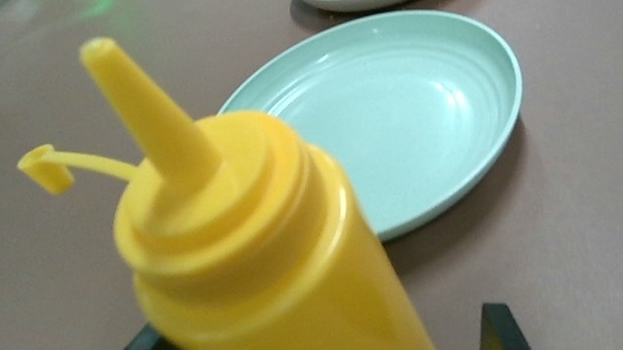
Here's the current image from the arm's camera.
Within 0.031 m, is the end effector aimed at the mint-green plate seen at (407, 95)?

No

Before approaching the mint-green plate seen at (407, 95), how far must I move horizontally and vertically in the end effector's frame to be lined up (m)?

right: 0.032; up: 0.060

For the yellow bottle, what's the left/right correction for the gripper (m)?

left: 0.009

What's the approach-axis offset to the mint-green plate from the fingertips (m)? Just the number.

0.176

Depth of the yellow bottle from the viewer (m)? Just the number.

0.080

